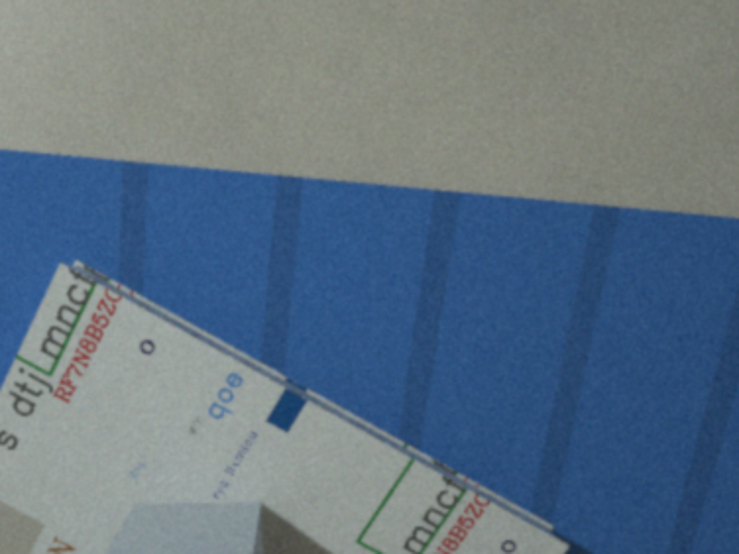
**Give me the depth of the book @ [228, 437]. In millimeters, please.**
204

**Could you check which is nearer to the camera, the spot at [667, 429] or the spot at [140, 83]?**
spot at [140, 83]

**Please tell me the depth of the spot at [177, 217] as seen from the camera. In millimeters, please.**
208

**distance camera the spot at [246, 236]
In millimeters, please.**
213

**Give me the depth of the spot at [116, 154]. In millimeters, please.**
205

**From the camera, how far is the spot at [490, 254], in millimeters?**
225

**Between the spot at [140, 83] and the book @ [228, 437], what's the distance, in millimeters?**
139

